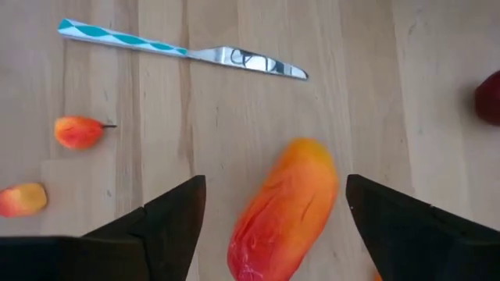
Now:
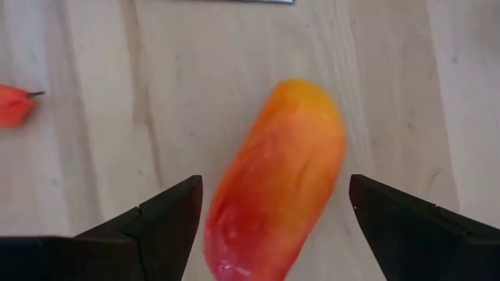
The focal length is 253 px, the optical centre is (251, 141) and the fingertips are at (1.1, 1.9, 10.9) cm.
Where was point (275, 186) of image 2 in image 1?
[287, 214]
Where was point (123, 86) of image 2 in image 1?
[174, 126]
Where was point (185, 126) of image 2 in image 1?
[217, 162]
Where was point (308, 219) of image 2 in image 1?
[308, 239]
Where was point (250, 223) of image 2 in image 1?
[267, 239]
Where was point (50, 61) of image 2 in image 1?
[121, 102]
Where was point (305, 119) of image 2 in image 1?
[312, 170]
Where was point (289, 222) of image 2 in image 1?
[295, 240]
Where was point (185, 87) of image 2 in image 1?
[220, 132]
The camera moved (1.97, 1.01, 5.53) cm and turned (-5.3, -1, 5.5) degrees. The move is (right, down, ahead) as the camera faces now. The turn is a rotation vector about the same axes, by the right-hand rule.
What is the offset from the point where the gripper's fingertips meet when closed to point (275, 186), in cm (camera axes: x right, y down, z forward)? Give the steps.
In image 1: (287, 214)
Lens distortion: small
Without the rotation = (287, 214) rotated by (5.3, 1, -5.5) degrees = (296, 186)
Parallax in x = 296 - 275 = 21 px
Pixels from centre = 296 - 251 = 45 px
Depth = (focal length * move right - pixels from centre * move ahead) / parallax = (253 * 1.97 - 45 * 5.53) / 21 = (498.41 - 248.85) / 21 = 249.56 / 21 = 11.9 cm
Right of the camera = (x - centre x) * depth / focal length = (275 - 251) * 11.9 / 253 = 1.1 cm
Down from the camera = (y - centre y) * depth / focal length = (186 - 141) * 11.9 / 253 = 2.1 cm
From the fingertips = (right, down, depth) - fingertips = (1.1, 2.1, 11.9) - (1.1, 1.9, 10.9) = (0.0, 0.2, 1.0) cm
If I closed now, would that point be between the fingertips? maybe
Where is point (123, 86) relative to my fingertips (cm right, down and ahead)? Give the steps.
In image 1: (174, 126)
Lens distortion: small
Without the rotation = (174, 126) rotated by (5.3, 1, -5.5) degrees = (176, 110)
Parallax in x = 176 - 123 = 53 px
Pixels from centre = 176 - 251 = -75 px
Depth = (focal length * move right - pixels from centre * move ahead) / parallax = (253 * 1.97 - (-75) * 5.53) / 53 = (498.41 - (-414.75)) / 53 = 913.16 / 53 = 17.2 cm
Right of the camera = (x - centre x) * depth / focal length = (123 - 251) * 17.2 / 253 = -8.7 cm
Down from the camera = (y - centre y) * depth / focal length = (86 - 141) * 17.2 / 253 = -3.7 cm
From the fingertips = (right, down, depth) - fingertips = (-8.7, -3.7, 17.2) - (1.1, 1.9, 10.9) = (-9.8, -5.6, 6.3) cm
If I closed now, would that point be between the fingertips? no
